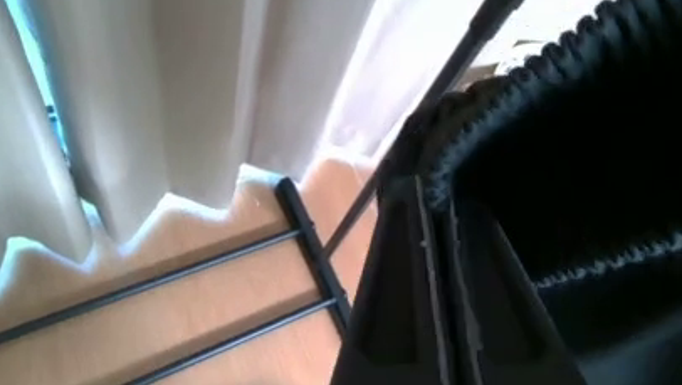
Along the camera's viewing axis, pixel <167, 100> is 0.811 m out.
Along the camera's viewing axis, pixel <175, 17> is 0.657 m out.
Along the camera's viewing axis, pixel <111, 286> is 1.071 m out.
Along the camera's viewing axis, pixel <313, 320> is 1.135 m out.
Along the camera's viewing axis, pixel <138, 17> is 0.640 m out.
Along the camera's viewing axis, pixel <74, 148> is 0.780 m out.
